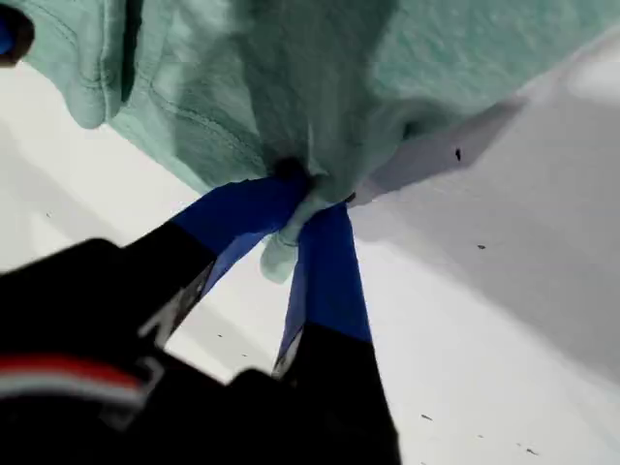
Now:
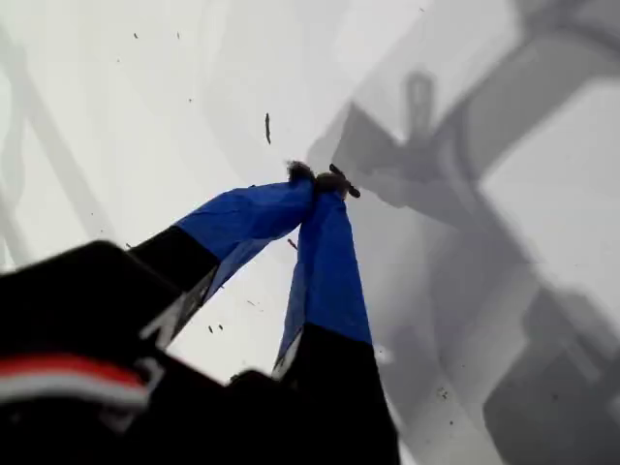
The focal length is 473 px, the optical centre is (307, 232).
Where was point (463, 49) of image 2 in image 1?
out of view
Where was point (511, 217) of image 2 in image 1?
out of view
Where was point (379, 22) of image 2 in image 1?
out of view
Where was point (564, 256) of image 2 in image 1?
out of view
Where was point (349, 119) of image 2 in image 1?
out of view
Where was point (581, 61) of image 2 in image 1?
out of view
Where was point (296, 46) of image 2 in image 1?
out of view
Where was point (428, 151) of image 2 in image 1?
out of view
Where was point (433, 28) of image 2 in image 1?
out of view
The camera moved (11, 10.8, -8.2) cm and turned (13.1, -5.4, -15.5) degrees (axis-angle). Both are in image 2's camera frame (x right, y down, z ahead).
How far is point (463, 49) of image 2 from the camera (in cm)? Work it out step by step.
Match in image 1: out of view, so can't triangulate
Depth by eye ≈ 12.0 cm
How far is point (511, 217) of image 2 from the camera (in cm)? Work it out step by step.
Match in image 1: out of view, so can't triangulate
Depth by eye ≈ 12.9 cm
